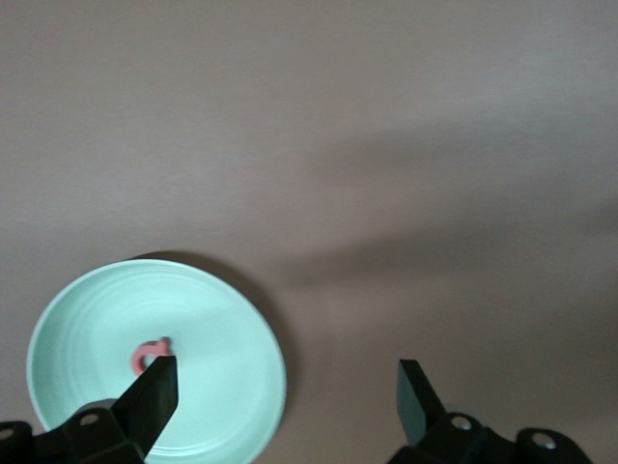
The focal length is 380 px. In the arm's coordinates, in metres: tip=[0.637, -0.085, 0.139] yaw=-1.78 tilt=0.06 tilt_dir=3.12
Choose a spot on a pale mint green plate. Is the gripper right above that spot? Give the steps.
Pale mint green plate: at (223, 359)
Going straight down, the gripper lands at: (297, 287)
Gap right in the image ≈ -0.062 m
Gap up in the image ≈ -0.059 m
Image right, in the arm's axes = (cos(yaw), sin(yaw)) = (cos(-1.78), sin(-1.78)) = (-0.208, -0.978)
Image up, in the arm's axes = (-sin(yaw), cos(yaw)) = (0.978, -0.208)
Move = gap right × image right + gap up × image up = -0.062 × (-0.208, -0.978) + (-0.059) × (0.978, -0.208) = (-0.045, 0.073) m
New position = tip + move = (0.637, -0.085) + (-0.045, 0.073) = (0.592, -0.012) m
Distance to move = √((-0.045)² + 0.073²) = 0.086 m
Lined up (within 0.02 m)? 0.086 ≥ 0.02, so no
